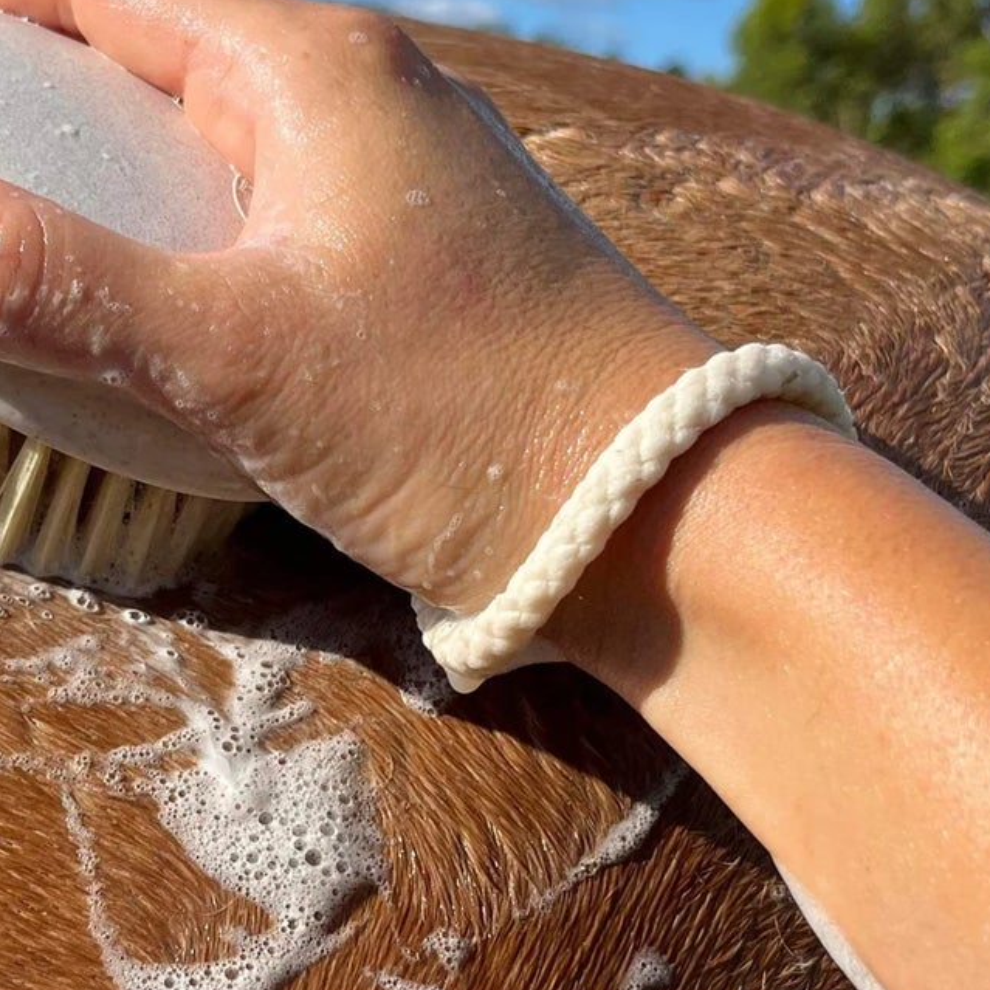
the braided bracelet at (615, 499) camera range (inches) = 12.1
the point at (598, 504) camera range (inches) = 12.2
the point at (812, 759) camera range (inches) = 11.7
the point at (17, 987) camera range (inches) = 13.4
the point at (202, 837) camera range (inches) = 13.8
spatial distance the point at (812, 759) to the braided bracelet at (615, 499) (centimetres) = 4.1
